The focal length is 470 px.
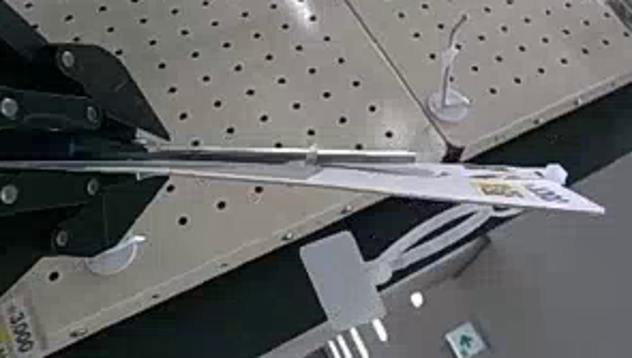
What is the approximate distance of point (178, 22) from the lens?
0.433 metres

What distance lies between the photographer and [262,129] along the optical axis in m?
0.383

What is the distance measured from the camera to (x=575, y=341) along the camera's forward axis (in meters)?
1.116

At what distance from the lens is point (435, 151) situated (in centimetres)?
37.8

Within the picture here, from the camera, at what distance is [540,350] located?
1.110 m

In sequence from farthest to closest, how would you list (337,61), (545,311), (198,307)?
1. (545,311)
2. (337,61)
3. (198,307)

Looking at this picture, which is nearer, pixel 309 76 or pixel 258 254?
pixel 258 254

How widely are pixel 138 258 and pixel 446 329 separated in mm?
964

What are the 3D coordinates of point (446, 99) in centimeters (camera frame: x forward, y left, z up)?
(39.4, -11.4, 6.9)

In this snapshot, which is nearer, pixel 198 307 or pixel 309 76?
pixel 198 307

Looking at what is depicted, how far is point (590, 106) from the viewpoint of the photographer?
43.2 centimetres

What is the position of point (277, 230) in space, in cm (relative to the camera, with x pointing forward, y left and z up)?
(34.5, 2.7, -3.7)

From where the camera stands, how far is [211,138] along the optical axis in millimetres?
378

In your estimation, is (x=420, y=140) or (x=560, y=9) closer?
(x=420, y=140)

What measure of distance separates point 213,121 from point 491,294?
100.7cm

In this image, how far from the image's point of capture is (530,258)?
1.211 metres

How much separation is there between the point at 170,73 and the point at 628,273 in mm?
1288

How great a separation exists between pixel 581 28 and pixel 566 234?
954 millimetres

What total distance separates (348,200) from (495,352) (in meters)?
0.945

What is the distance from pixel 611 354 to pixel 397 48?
1.092 meters

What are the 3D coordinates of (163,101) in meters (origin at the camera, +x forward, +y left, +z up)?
(0.393, 0.125, 0.064)

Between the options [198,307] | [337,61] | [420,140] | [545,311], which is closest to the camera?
[198,307]

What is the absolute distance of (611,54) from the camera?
1.406ft
